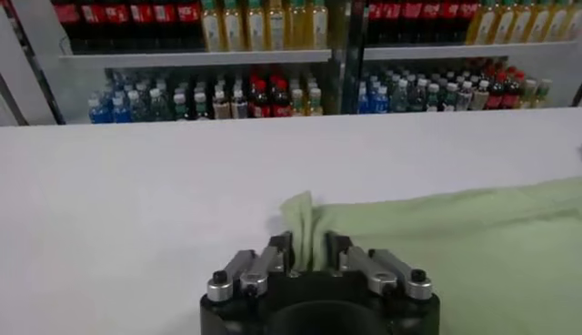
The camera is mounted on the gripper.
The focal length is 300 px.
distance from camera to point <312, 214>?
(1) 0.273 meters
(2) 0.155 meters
1
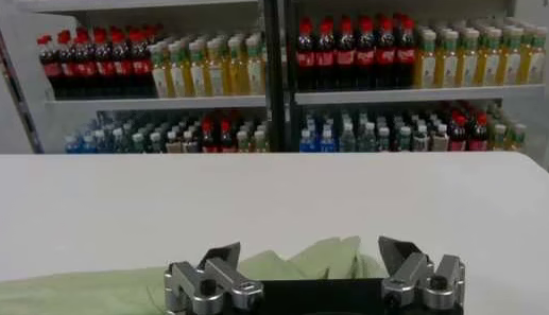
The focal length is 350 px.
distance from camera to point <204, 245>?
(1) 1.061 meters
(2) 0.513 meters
2
